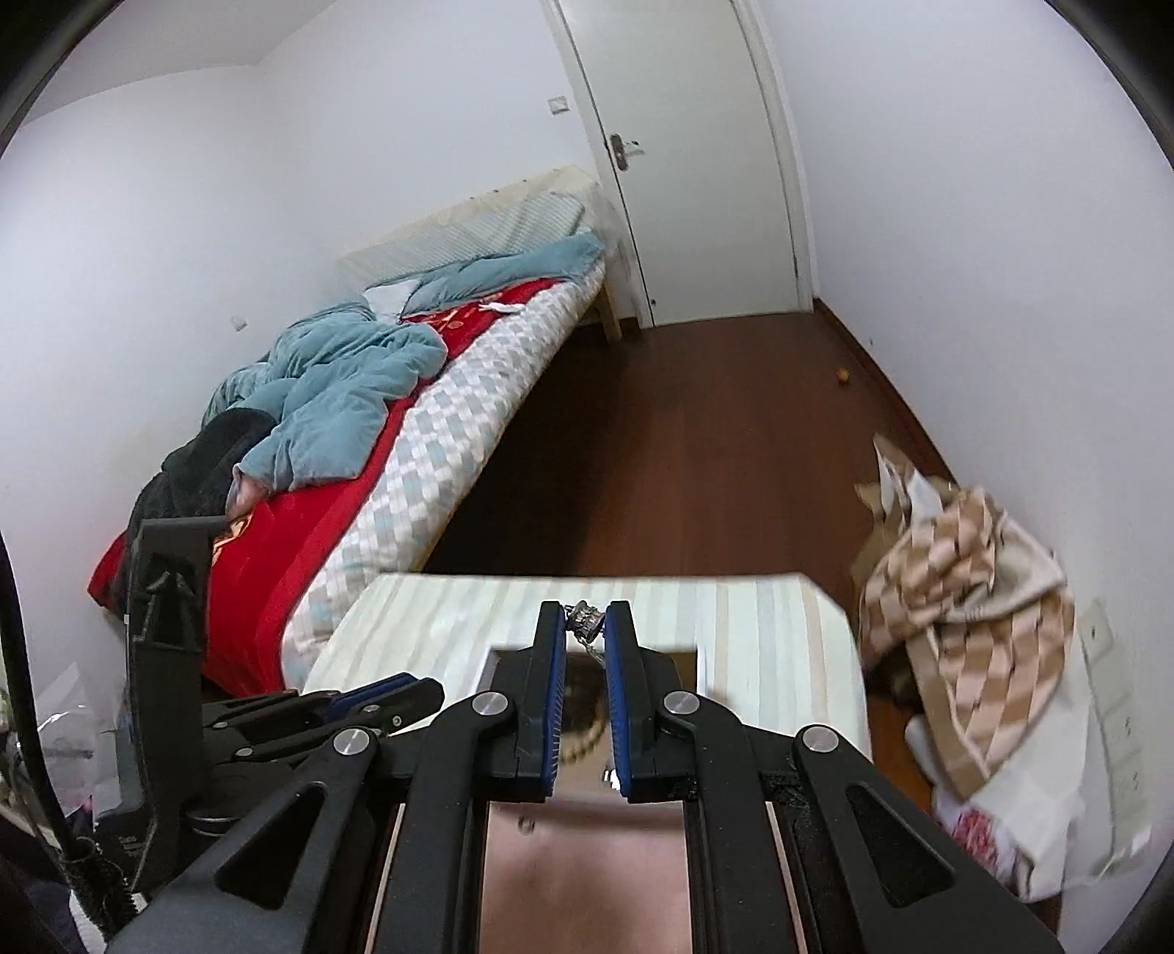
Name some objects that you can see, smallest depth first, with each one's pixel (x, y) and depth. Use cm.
bed: [285, 574], 54.5 cm
red blanket: [262, 569], 57.1 cm
blue comforter: [328, 380], 97.8 cm

